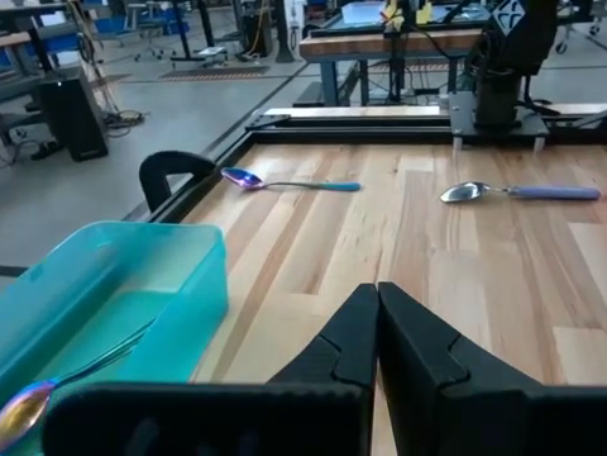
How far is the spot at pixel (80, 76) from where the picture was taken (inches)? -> Around 127.2 inches
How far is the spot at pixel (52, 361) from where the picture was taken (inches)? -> Around 12.6 inches
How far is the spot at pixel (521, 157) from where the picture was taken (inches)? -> Around 20.1 inches
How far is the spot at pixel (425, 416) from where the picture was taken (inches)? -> Around 2.5 inches
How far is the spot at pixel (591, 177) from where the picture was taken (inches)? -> Around 17.5 inches
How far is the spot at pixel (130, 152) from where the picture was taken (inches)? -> Around 133.1 inches
